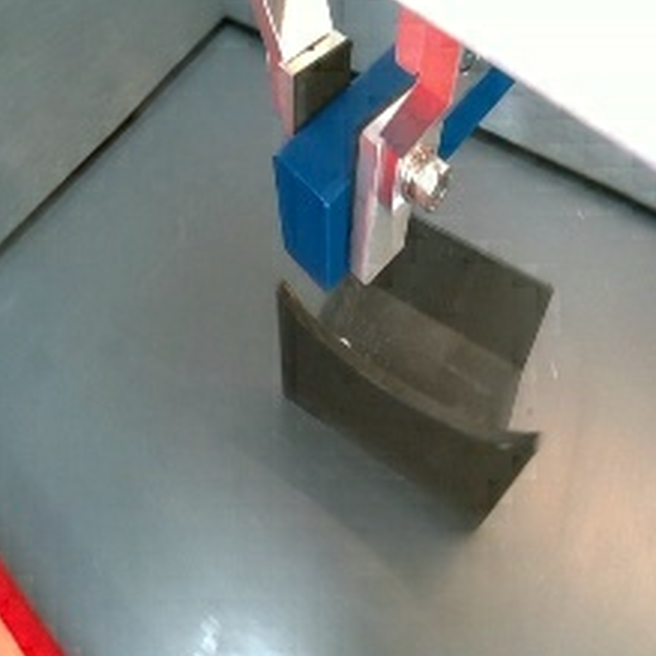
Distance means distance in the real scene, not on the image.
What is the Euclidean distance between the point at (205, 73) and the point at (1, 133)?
Roughly 16.7 cm in a straight line.
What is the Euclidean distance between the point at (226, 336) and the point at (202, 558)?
Roughly 10.1 cm in a straight line.
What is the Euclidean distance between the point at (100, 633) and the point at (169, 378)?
Roughly 10.5 cm in a straight line.
